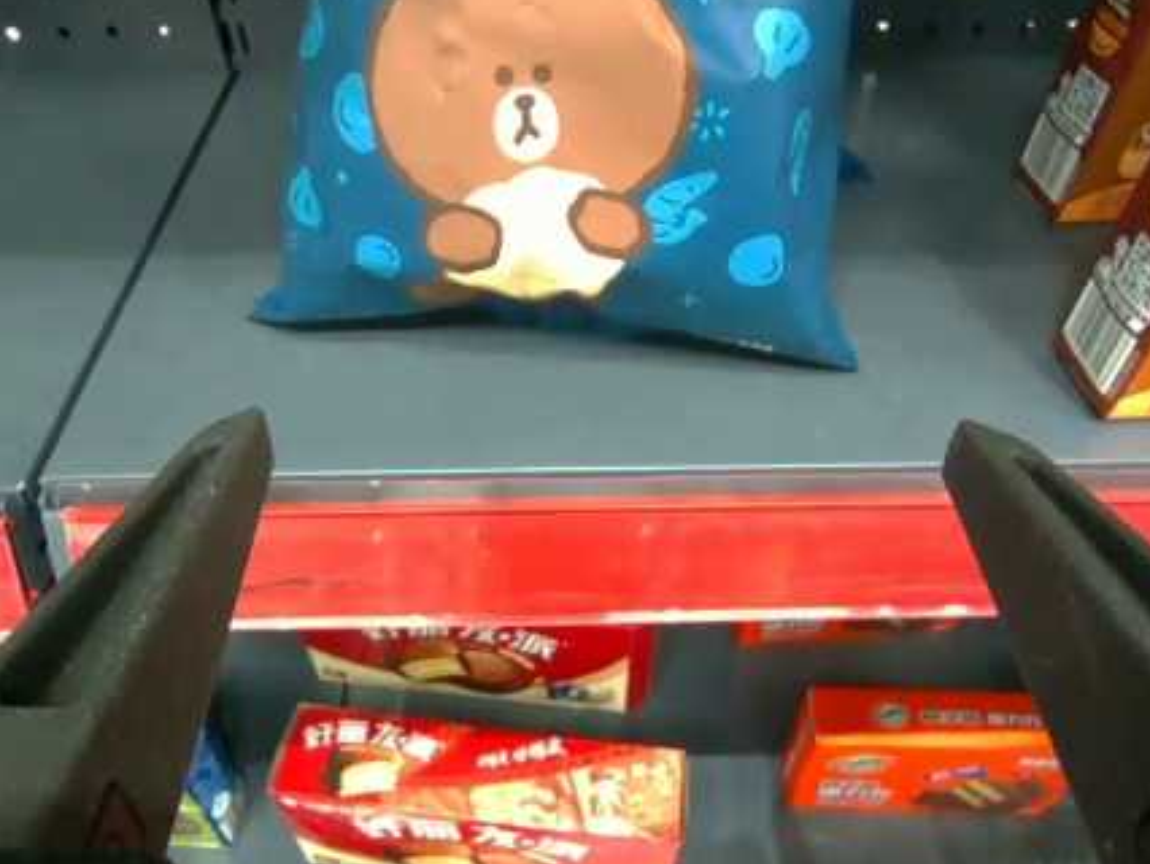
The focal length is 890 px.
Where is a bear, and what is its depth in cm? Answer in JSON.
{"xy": [535, 76], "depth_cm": 23.5}
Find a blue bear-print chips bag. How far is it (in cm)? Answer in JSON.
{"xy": [565, 136], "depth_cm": 24.4}
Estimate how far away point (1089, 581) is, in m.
0.091
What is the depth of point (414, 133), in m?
0.248
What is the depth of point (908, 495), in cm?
27.0
